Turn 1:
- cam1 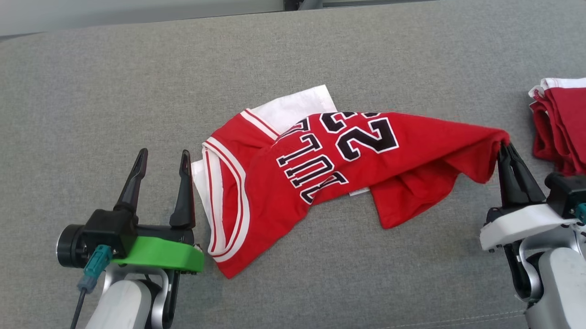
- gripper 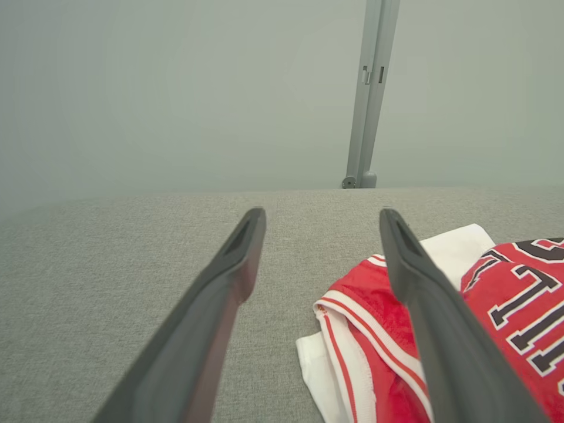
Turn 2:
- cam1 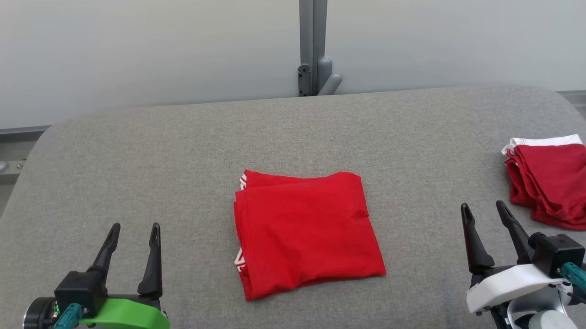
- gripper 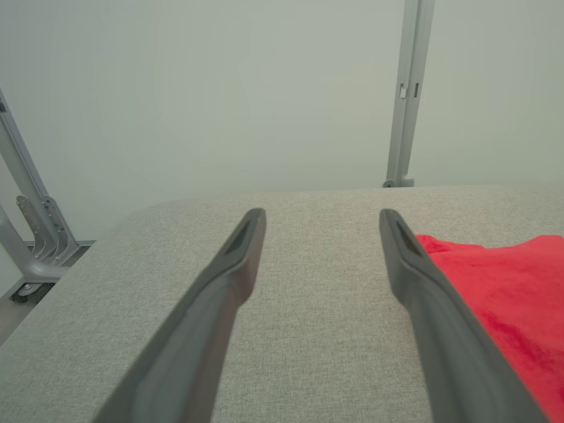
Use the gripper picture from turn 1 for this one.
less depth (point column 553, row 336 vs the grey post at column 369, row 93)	Point column 553, row 336
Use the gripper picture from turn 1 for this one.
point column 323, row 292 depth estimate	9.7 in
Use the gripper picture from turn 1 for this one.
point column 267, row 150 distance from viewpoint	26.7 in
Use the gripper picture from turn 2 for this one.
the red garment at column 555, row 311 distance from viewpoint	8.5 in
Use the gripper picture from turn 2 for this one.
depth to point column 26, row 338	12.0 in
